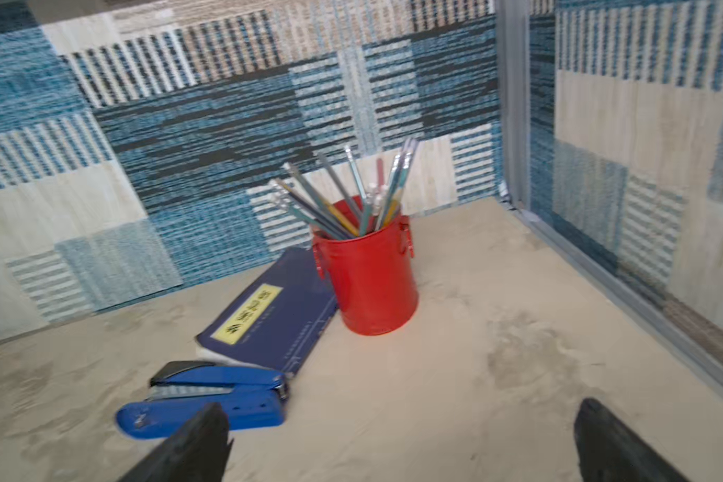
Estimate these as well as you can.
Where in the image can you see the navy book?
(x=272, y=320)
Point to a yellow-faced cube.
The camera can't see the yellow-faced cube from here.
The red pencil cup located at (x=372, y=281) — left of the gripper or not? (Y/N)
Y
